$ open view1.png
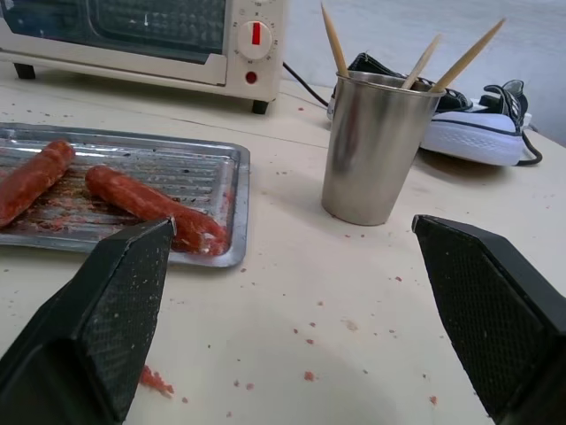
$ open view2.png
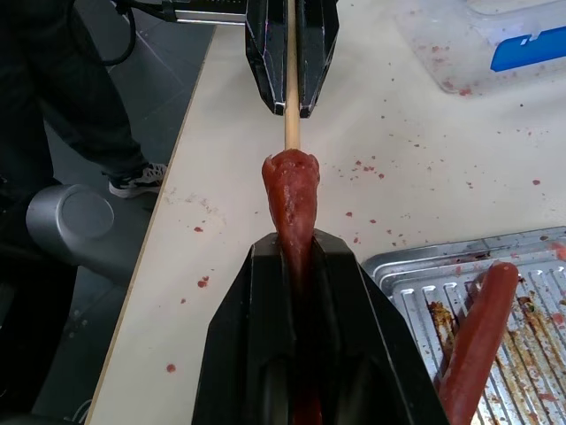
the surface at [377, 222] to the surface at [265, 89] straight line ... 5 inches.
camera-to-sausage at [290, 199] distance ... 3 inches.
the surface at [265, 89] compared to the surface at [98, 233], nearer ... The surface at [265, 89].
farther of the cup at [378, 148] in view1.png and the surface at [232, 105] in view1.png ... The surface at [232, 105] in view1.png.
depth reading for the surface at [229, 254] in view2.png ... 9 inches.
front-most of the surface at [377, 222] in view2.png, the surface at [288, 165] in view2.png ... The surface at [288, 165] in view2.png.
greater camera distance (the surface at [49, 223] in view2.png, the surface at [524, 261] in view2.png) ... The surface at [49, 223] in view2.png.
